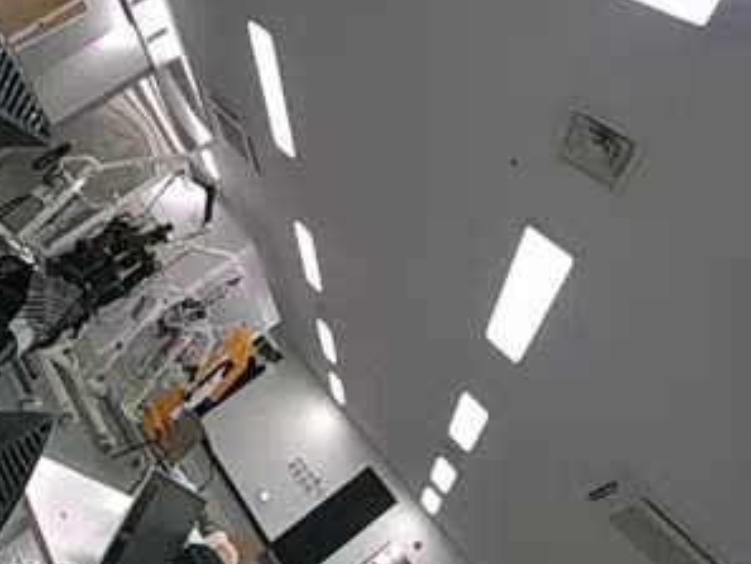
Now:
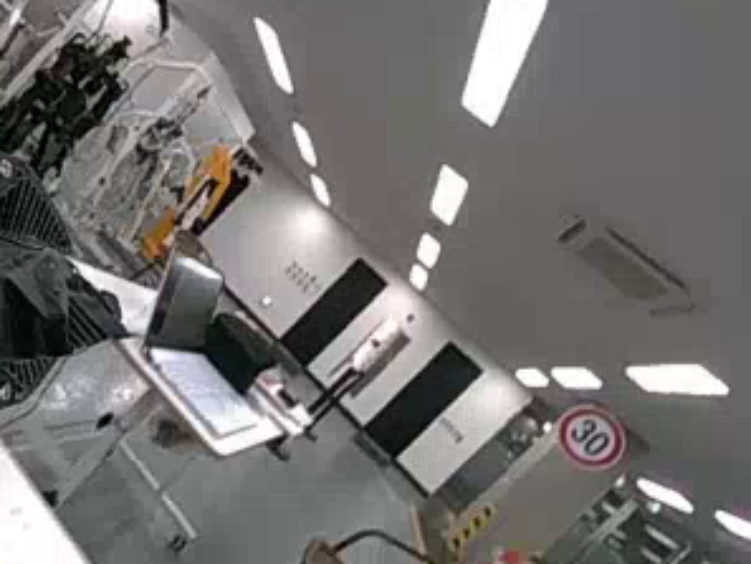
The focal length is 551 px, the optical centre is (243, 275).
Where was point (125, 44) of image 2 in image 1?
[167, 229]
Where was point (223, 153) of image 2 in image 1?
[244, 337]
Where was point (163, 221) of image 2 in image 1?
[172, 393]
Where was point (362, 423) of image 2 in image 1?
out of view
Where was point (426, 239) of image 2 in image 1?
[441, 462]
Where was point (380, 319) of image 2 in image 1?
[385, 541]
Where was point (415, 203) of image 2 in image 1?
[434, 423]
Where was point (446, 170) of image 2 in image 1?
[466, 397]
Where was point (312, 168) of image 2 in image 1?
[331, 364]
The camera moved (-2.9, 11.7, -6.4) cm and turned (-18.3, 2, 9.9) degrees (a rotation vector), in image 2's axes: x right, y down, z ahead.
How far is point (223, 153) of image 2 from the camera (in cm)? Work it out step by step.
In image 1: (244, 337)
Lens distortion: small
Without the rotation = (244, 337) rotated by (18.3, -2, -9.9) degrees = (220, 161)
Disparity in y = 161 - 153 = 8 px, too small to triangulate
Depth by eye ≈ 639.0 cm
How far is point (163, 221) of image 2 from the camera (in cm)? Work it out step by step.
In image 1: (172, 393)
Lens distortion: small
Without the rotation = (172, 393) rotated by (18.3, -2, -9.9) degrees = (160, 228)
Disparity in y = 228 - 221 = 7 px, too small to triangulate
Depth by eye ≈ 649.0 cm
